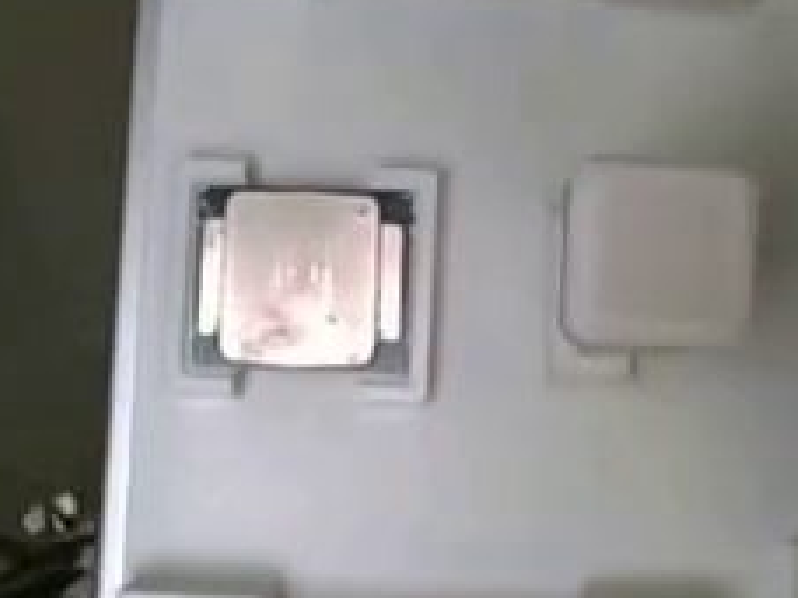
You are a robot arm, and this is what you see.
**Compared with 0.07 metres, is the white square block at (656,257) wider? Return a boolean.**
false

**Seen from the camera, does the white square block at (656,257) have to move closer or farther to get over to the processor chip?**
farther

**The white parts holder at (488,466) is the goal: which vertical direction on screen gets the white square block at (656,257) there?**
down

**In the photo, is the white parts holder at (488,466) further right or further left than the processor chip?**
right

